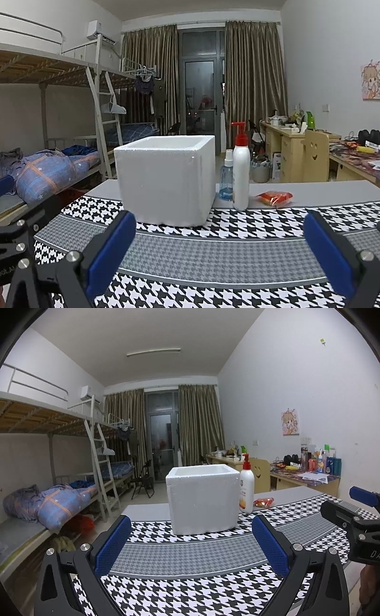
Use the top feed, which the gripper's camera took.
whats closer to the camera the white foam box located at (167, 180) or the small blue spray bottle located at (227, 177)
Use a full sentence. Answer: Between the white foam box located at (167, 180) and the small blue spray bottle located at (227, 177), the one more in the foreground is the white foam box.
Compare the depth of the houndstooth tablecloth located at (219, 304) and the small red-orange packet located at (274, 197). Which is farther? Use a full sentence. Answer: Of the houndstooth tablecloth located at (219, 304) and the small red-orange packet located at (274, 197), the one farther from the camera is the small red-orange packet.
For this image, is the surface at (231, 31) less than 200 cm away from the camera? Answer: no
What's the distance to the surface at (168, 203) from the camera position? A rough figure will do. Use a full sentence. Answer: From the viewpoint of this photo, the surface at (168, 203) is 38 cm away.
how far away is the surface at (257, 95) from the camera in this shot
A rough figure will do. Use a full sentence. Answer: In this image, the depth of the surface at (257, 95) is roughly 361 cm.
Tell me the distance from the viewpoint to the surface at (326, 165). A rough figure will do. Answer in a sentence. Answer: The distance between the camera and the surface at (326, 165) comes out to 96 cm.
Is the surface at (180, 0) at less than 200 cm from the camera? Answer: no
